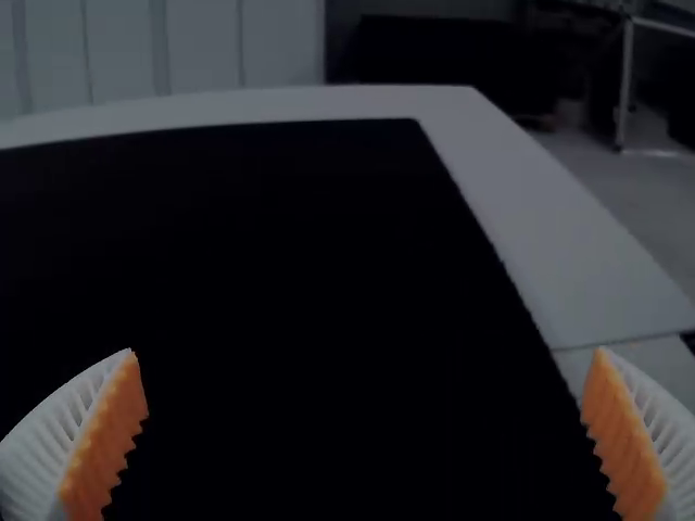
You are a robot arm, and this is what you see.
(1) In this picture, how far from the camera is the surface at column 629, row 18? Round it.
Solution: About 2.61 meters.
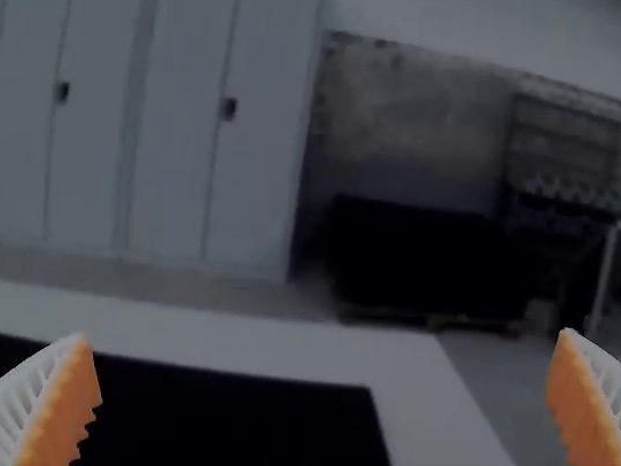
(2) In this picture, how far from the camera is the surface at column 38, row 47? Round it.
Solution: About 3.23 meters.
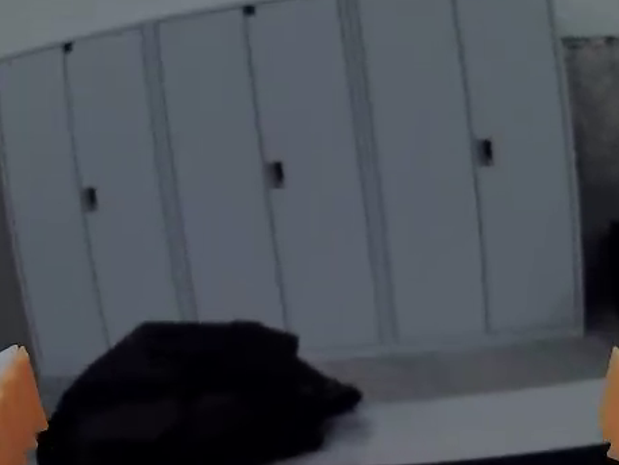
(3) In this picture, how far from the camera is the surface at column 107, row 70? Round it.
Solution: About 3.58 meters.
